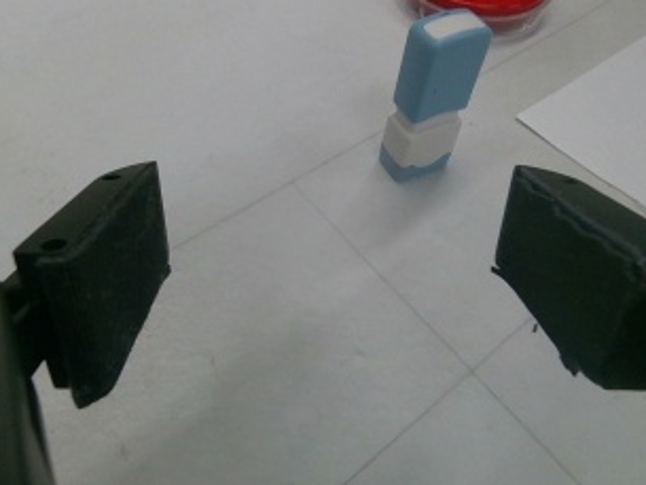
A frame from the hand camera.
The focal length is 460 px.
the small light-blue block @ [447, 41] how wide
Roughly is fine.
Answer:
About 0.02 meters
